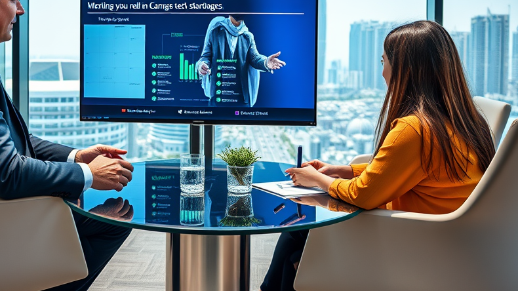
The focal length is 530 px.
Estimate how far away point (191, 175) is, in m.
1.826
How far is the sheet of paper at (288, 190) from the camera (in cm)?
188.7
